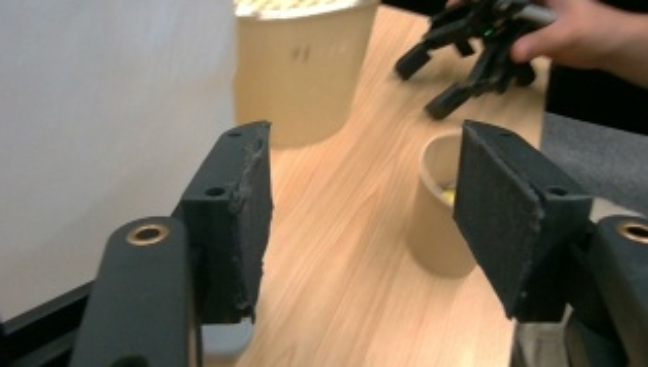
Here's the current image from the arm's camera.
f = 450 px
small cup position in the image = [436, 203]
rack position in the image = No rack visible.
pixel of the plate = No plate visible.
